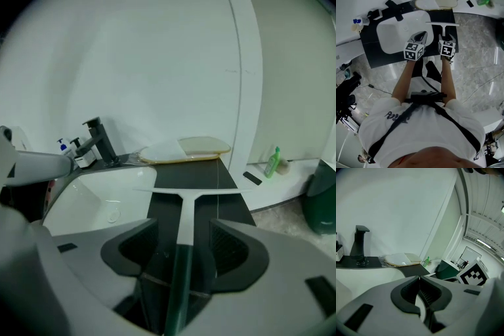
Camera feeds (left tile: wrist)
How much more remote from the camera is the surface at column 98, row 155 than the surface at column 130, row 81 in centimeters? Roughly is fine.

My estimate is 19 cm.

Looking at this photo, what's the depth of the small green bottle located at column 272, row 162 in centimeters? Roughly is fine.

46 cm or so.

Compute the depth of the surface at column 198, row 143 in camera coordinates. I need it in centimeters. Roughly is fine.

Estimated at 31 cm.

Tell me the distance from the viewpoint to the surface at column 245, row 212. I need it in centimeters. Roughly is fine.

14 cm or so.

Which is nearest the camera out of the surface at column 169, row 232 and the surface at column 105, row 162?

The surface at column 169, row 232 is closer.

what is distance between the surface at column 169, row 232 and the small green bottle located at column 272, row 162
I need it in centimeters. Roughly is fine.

That's roughly 79 cm.

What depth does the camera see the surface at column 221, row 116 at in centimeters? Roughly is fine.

The surface at column 221, row 116 sits about 29 cm away.

